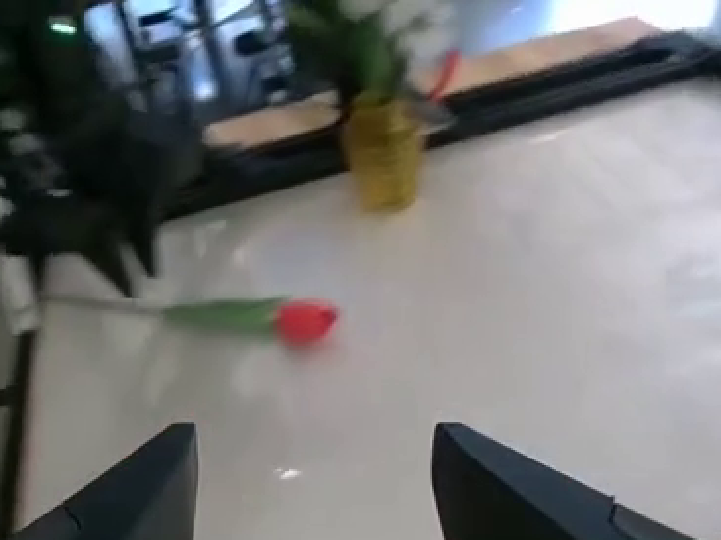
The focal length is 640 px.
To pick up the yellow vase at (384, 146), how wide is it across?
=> 7.2cm
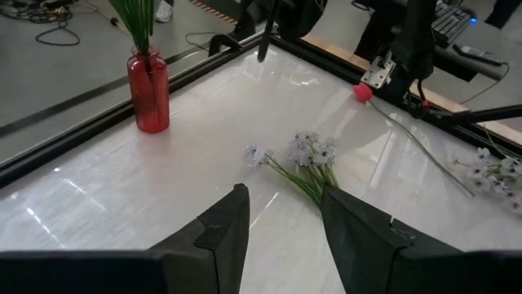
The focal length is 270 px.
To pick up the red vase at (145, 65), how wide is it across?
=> 5.3cm
